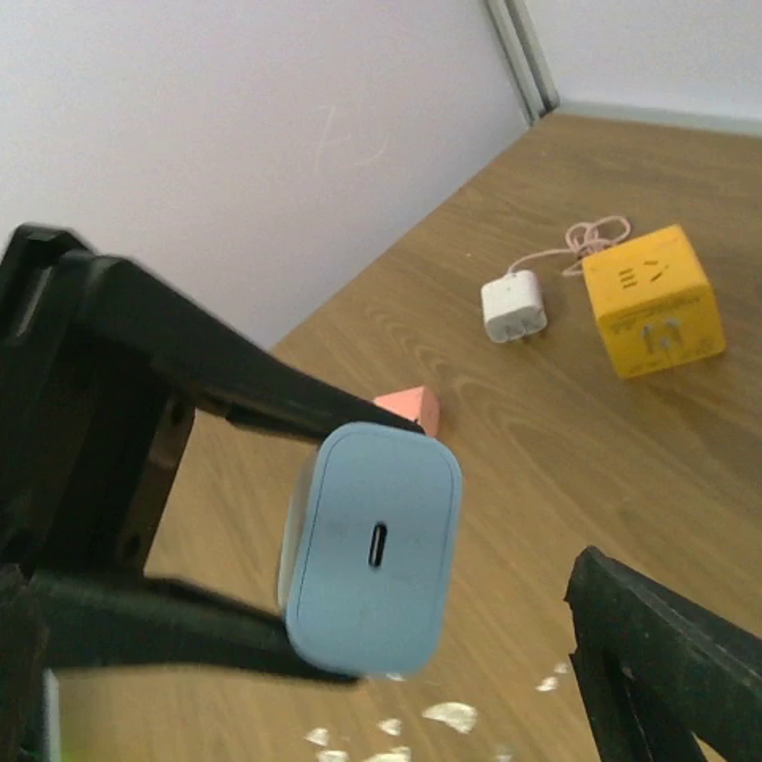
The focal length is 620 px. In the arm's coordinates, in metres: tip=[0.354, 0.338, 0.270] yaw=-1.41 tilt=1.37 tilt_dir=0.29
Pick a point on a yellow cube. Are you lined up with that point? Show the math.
Yellow cube: at (650, 323)
Where the gripper would land if it went straight down: (356, 640)
Offset right in the picture ≈ 0.108 m
Offset up in the picture ≈ 0.245 m
Picture right, in the arm's axes = (cos(yaw), sin(yaw)) = (cos(-1.41), sin(-1.41)) = (0.160, -0.987)
Picture up, in the arm's axes = (-sin(yaw), cos(yaw)) = (0.987, 0.160)
Move = offset right · picture right + offset up · picture up = 0.108 · (0.160, -0.987) + 0.245 · (0.987, 0.160) = (0.259, -0.067) m
Goal = tip + move = (0.354, 0.338) + (0.259, -0.067) = (0.613, 0.271) m
Distance to move = √(0.259² + (-0.067)²) = 0.268 m
Lined up (within 0.02 m)? 0.268 ≥ 0.02, so no
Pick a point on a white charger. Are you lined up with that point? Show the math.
White charger: at (515, 310)
Where the gripper would land if it went straight down: (356, 640)
Offset right in the picture ≈ 0.043 m
Offset up in the picture ≈ 0.329 m
Picture right, in the arm's axes = (cos(yaw), sin(yaw)) = (cos(-1.41), sin(-1.41)) = (0.160, -0.987)
Picture up, in the arm's axes = (-sin(yaw), cos(yaw)) = (0.987, 0.160)
Move = offset right · picture right + offset up · picture up = 0.043 · (0.160, -0.987) + 0.329 · (0.987, 0.160) = (0.332, 0.010) m
Goal = tip + move = (0.354, 0.338) + (0.332, 0.010) = (0.686, 0.348) m
Distance to move = √(0.332² + 0.010²) = 0.332 m
Lined up (within 0.02 m)? 0.332 ≥ 0.02, so no
